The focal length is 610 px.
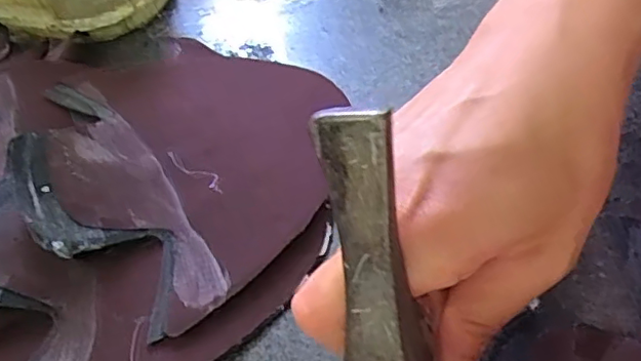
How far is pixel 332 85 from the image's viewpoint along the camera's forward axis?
1.226 feet

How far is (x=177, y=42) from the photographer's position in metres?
0.431

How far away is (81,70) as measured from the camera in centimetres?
39.9

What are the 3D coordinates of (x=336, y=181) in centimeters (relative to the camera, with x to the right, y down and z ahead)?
(0.4, 0.0, 16.1)

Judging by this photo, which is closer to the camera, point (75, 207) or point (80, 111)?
point (75, 207)

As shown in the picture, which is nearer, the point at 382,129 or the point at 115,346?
the point at 382,129

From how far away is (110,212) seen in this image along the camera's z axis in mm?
307

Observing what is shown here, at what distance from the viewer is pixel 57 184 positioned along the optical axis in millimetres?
311

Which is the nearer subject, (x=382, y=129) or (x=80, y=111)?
(x=382, y=129)

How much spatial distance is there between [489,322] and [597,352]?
0.072m

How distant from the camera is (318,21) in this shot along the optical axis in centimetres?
42.6

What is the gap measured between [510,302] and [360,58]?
232 mm

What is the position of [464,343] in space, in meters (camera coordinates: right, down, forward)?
(0.046, 0.052, 0.196)

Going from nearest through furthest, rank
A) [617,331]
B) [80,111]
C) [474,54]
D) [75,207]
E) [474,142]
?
[474,142] → [474,54] → [617,331] → [75,207] → [80,111]

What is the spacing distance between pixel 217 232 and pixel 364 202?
156 millimetres

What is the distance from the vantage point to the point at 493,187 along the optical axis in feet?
0.568

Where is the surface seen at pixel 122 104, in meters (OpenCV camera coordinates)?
(-0.122, -0.047, 0.373)

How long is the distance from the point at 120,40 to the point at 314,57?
157 mm

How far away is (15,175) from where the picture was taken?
0.304 meters

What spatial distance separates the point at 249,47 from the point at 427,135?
10.06 inches

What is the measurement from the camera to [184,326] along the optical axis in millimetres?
269

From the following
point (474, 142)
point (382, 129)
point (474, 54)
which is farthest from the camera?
point (474, 54)

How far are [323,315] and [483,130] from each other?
0.074 meters
